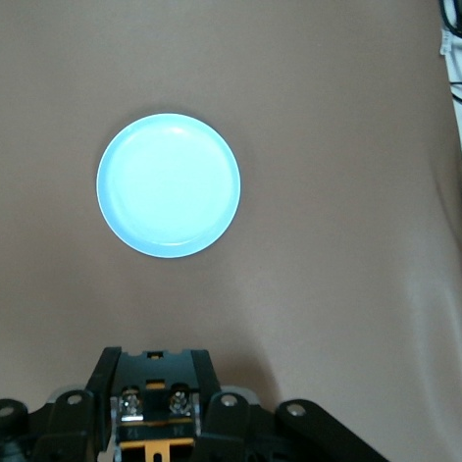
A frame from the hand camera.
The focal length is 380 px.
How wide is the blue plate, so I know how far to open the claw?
roughly 18.6cm
